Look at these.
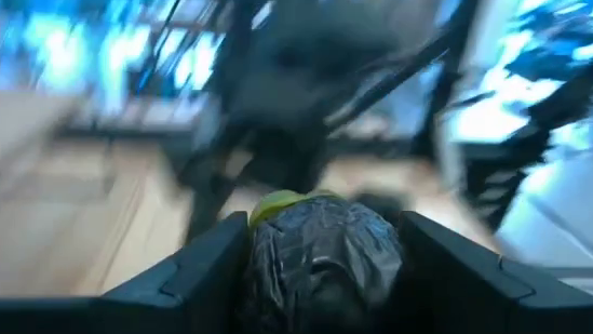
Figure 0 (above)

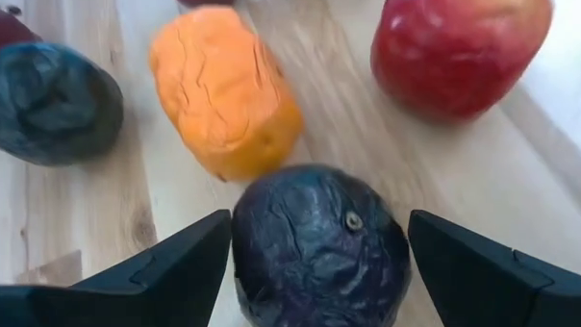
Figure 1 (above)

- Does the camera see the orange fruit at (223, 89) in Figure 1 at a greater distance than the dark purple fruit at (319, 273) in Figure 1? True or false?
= true
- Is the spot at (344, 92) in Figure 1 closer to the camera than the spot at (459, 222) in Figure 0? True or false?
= true
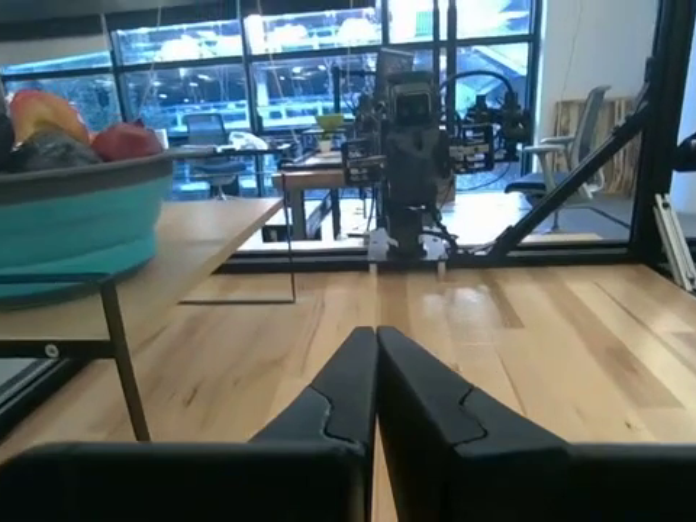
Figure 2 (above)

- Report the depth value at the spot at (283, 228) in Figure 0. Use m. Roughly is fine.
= 0.09
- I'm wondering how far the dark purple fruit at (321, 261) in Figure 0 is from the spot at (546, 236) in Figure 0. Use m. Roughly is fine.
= 2.49
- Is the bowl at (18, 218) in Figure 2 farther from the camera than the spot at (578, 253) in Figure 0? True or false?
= false
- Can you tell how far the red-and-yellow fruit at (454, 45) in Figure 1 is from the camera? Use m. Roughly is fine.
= 0.10
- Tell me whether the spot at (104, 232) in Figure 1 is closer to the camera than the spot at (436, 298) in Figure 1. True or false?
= false
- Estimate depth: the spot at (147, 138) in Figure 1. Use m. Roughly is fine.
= 0.18
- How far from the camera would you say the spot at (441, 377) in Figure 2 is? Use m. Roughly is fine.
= 0.08
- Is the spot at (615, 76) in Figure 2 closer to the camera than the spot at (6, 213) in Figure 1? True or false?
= false
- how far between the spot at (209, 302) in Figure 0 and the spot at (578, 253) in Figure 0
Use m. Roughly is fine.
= 2.51
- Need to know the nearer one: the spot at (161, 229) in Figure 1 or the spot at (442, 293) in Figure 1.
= spot at (442, 293) in Figure 1
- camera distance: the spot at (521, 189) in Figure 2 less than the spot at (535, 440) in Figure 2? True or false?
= false
